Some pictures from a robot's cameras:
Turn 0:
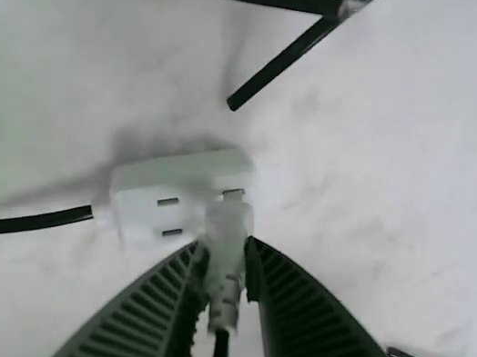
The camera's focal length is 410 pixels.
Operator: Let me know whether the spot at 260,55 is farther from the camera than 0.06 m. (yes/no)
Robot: yes
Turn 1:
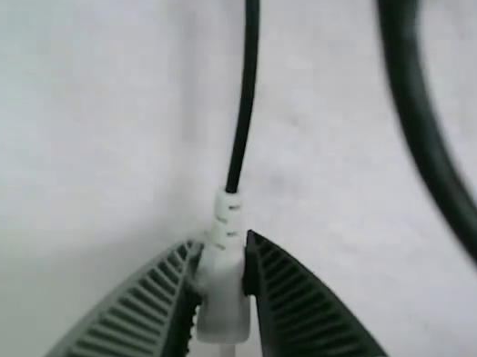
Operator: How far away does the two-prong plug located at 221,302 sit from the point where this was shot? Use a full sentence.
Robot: The distance from the camera to the two-prong plug located at 221,302 is 0.113 m.
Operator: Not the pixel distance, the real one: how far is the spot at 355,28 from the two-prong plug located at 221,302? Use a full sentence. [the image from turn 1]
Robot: The distance of the spot at 355,28 from the two-prong plug located at 221,302 is about 0.084 m.
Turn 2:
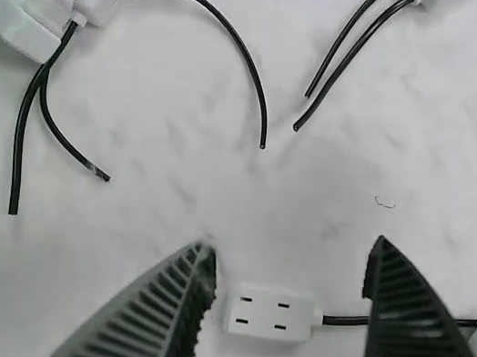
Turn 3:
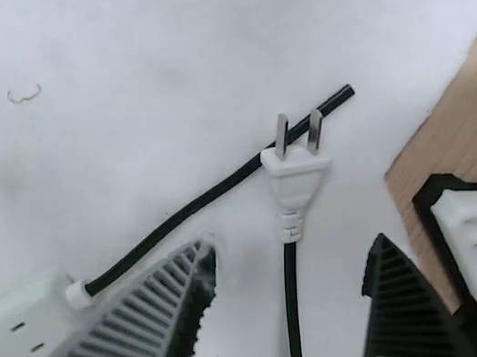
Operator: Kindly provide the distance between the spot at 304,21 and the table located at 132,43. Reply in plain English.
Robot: Straight-line distance, the spot at 304,21 to the table located at 132,43: 0.057 m.
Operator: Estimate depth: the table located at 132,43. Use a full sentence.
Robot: From the look of it, the table located at 132,43 is 0.136 m from the camera.
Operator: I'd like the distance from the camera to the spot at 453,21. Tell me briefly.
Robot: The spot at 453,21 sits 0.135 m from the camera.
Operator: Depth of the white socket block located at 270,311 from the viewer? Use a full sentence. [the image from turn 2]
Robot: The distance from the camera to the white socket block located at 270,311 is 0.247 m.
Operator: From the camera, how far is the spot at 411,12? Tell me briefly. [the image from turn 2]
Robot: The depth at the spot at 411,12 is 0.252 m.
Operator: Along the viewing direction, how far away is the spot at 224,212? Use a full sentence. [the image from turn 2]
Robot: The distance between the lens and the spot at 224,212 is 0.246 m.
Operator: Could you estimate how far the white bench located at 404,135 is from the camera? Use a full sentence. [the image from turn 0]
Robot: The range from the camera to the white bench located at 404,135 is 0.135 m.
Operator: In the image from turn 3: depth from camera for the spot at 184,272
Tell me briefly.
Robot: The depth at the spot at 184,272 is 0.112 m.
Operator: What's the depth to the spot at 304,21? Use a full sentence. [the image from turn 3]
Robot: The range from the camera to the spot at 304,21 is 0.134 m.
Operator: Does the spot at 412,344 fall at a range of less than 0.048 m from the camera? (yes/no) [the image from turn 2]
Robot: no
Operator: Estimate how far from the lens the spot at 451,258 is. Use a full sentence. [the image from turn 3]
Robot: The distance between the lens and the spot at 451,258 is 0.162 m.
